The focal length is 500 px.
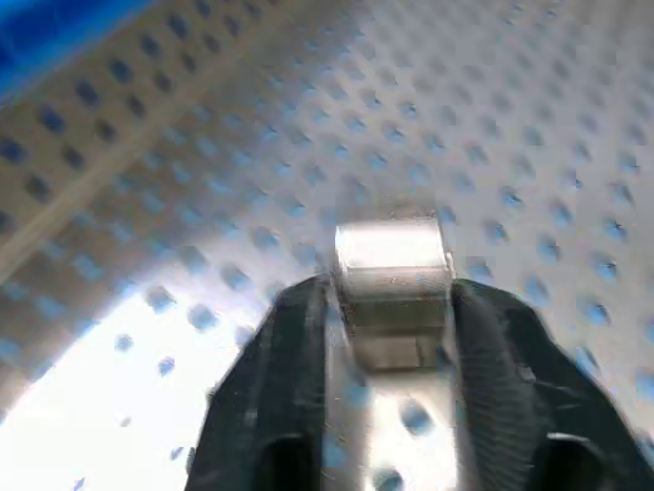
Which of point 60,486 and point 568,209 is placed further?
point 568,209

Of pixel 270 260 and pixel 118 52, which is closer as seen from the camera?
pixel 270 260

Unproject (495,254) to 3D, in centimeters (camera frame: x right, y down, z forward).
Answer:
(4.4, 0.2, 12.9)

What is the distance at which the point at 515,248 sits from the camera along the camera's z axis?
0.130 metres

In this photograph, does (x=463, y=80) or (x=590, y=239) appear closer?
(x=590, y=239)

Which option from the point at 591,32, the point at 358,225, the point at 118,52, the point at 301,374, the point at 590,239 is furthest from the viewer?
the point at 591,32

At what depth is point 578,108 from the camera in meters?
0.165

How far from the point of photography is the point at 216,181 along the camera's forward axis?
0.502 ft

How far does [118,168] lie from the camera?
0.518ft

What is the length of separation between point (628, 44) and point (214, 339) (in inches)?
7.32

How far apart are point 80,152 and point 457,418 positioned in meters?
0.135

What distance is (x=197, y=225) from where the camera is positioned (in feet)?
0.467

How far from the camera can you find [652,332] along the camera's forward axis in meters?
0.113

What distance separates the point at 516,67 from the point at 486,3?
0.050m

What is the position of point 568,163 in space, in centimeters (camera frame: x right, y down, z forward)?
(7.3, -2.5, 14.9)

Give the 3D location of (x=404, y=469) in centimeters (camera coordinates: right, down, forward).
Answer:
(1.6, 4.5, 9.9)

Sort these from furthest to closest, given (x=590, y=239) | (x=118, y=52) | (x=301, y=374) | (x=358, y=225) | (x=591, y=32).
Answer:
(x=591, y=32) → (x=118, y=52) → (x=590, y=239) → (x=358, y=225) → (x=301, y=374)

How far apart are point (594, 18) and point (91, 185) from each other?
8.00 inches

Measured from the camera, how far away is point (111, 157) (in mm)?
161

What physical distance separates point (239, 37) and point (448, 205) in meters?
0.119

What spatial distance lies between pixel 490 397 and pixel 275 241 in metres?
0.077

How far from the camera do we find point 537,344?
0.238ft

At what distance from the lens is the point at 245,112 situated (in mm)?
173
